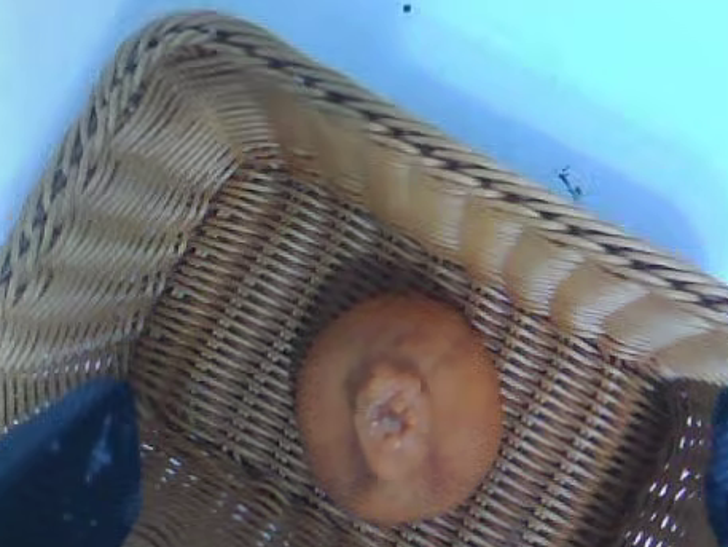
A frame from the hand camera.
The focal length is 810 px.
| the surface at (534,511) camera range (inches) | 11.5 |
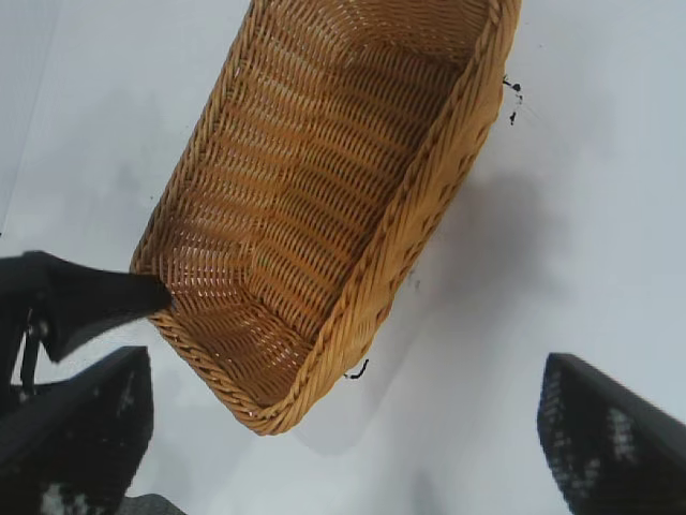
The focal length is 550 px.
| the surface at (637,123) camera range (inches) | 11.9 |
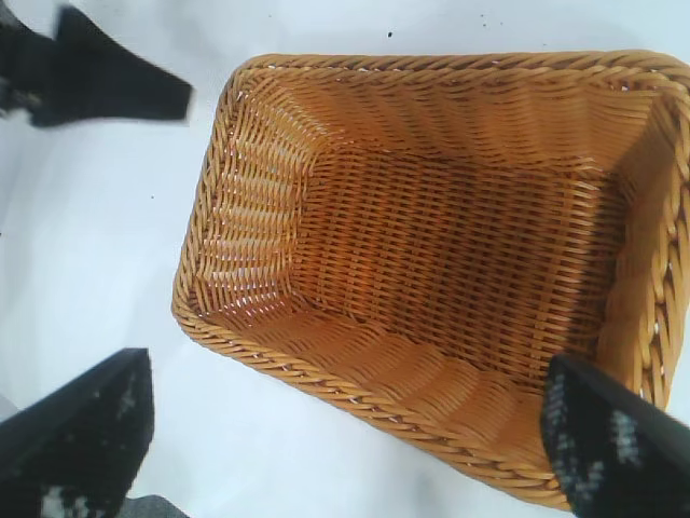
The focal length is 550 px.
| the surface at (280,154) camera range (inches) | 15.4 |
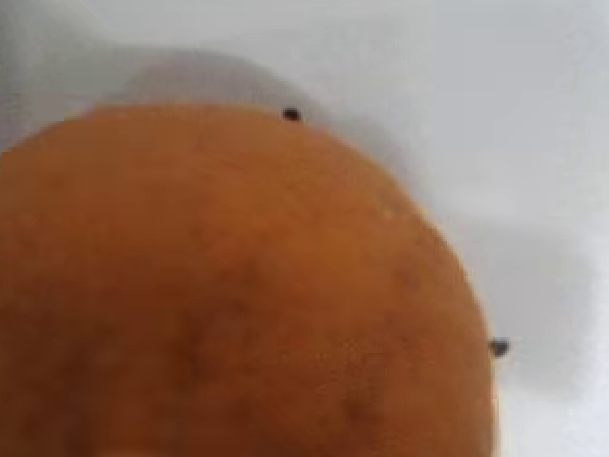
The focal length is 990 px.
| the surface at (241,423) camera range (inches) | 3.4 |
